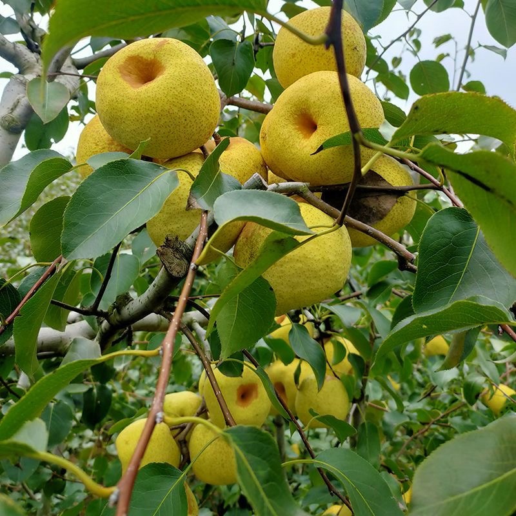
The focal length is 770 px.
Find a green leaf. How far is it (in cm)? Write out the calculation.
Pixel: (113, 205)
Edge pixels: (62, 246), (162, 166)
Span in the image = sqrt((162 - 62)**2 + (246 - 166)**2) = 128 px
Physical span ~ 8.4 cm
Distance from the camera = focal length * physical span / span in the image = 770 * 8.4 / 128 = 50.5 cm
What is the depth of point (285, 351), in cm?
80.6
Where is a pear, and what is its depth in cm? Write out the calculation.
Pixel: (238, 398)
Edge pixels: (202, 390), (269, 406)
Span in the image = sqrt((269 - 202)**2 + (406 - 390)**2) = 69 px
Physical span ~ 6.8 cm
Distance from the camera = focal length * physical span / span in the image = 770 * 6.8 / 69 = 75.9 cm
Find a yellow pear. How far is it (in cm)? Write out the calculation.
Pixel: (314, 128)
Edge pixels: (274, 173), (362, 82)
Span in the image = sqrt((362 - 274)**2 + (173 - 82)**2) = 127 px
Physical span ~ 9.5 cm
Distance from the camera = focal length * physical span / span in the image = 770 * 9.5 / 127 = 57.6 cm
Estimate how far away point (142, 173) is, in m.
0.527
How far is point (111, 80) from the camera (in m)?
0.575
